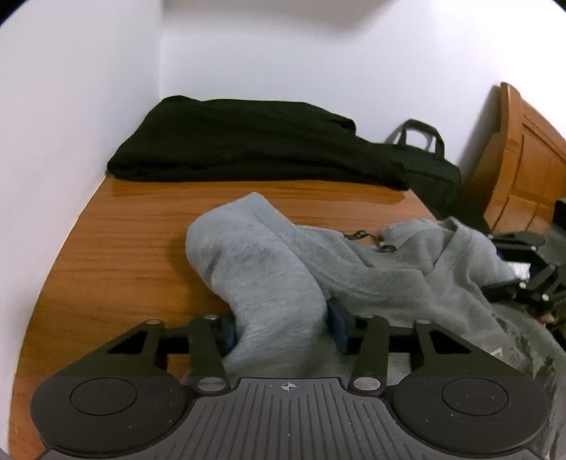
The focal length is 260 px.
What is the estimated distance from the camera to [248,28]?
36.9 cm

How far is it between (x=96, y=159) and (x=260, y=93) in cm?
35.8

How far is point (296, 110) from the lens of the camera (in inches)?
17.29

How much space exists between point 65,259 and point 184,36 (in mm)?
431

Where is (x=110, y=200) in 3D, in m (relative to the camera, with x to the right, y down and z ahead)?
(-0.182, -0.039, 0.222)

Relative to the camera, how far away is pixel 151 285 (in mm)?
165

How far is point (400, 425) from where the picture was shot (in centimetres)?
4.2

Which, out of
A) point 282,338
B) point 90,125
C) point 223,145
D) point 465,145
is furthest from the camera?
point 465,145

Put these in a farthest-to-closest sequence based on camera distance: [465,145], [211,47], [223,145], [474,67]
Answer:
[465,145] → [474,67] → [211,47] → [223,145]

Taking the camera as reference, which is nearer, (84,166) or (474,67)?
(84,166)

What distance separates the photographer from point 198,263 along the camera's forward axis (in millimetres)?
146

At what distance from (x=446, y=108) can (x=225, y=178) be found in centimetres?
64.5

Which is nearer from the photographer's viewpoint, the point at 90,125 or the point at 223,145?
the point at 90,125

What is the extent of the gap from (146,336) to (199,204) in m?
0.181

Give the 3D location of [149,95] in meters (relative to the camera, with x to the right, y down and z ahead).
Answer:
(-0.242, -0.249, 0.361)

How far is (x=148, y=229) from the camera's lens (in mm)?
204

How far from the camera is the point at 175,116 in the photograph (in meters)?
0.339

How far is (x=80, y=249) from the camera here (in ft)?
0.553

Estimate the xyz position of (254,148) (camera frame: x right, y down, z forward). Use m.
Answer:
(-0.042, -0.111, 0.308)

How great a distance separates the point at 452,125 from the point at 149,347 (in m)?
0.829

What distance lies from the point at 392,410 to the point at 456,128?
822 millimetres

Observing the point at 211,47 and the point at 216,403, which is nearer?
the point at 216,403

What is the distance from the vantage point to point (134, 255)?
18.1 centimetres
